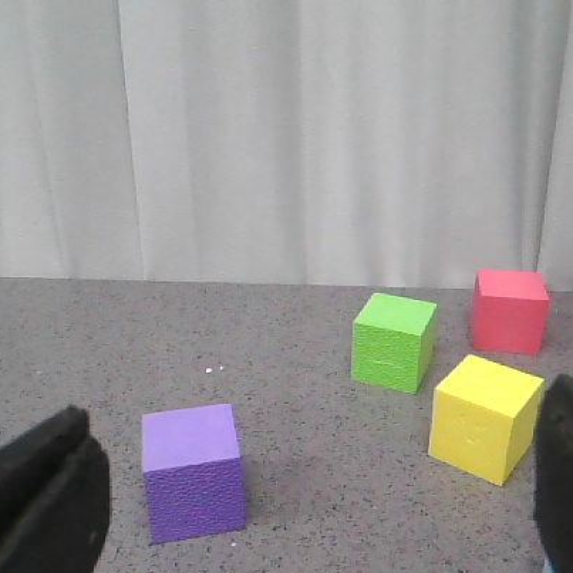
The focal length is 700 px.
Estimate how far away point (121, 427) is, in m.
0.557
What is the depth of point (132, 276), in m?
0.794
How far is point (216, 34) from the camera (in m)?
0.682
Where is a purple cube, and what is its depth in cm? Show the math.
Location: (189, 447)
Endpoints: (184, 410), (201, 535)
Apparent span = sqrt((201 - 184)^2 + (535 - 410)^2) = 126 px
Real span: about 8.2 cm
Depth = focal length * real span / apparent span = 700 * 8.2 / 126 = 45.6 cm
